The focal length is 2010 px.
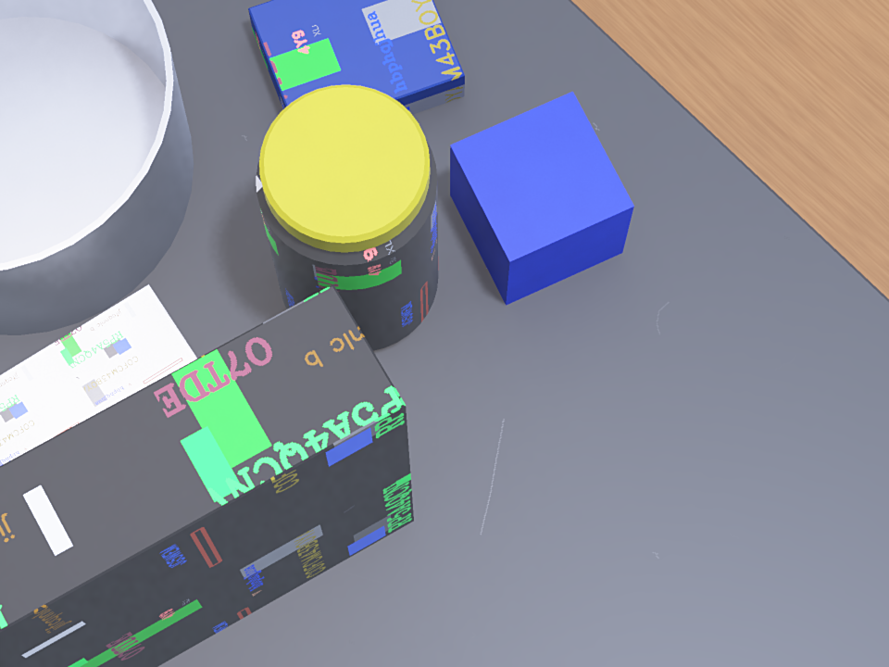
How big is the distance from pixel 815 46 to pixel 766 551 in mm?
1010

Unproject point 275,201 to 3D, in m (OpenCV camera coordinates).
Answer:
(-0.067, -0.052, 0.797)

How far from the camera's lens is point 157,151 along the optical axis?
860 millimetres

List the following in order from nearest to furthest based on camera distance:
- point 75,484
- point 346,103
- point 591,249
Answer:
point 75,484
point 346,103
point 591,249

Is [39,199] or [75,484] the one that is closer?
[75,484]

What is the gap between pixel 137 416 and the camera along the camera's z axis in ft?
2.356

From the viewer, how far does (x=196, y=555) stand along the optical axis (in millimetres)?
749

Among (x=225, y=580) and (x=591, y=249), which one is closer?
(x=225, y=580)

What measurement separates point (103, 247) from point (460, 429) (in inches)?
7.18

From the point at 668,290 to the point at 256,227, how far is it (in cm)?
19.6

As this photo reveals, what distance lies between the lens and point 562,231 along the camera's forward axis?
34.82 inches

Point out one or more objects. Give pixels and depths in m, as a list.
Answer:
- jar (353,207): 0.796 m

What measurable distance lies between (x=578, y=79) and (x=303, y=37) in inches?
5.30

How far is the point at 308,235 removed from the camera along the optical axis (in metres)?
0.795

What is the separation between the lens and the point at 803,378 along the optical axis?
0.928 metres

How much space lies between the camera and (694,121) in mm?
966

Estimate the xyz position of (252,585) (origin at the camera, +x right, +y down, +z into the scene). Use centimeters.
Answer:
(-8.1, 10.6, 84.4)

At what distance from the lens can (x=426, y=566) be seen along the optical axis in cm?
90.1
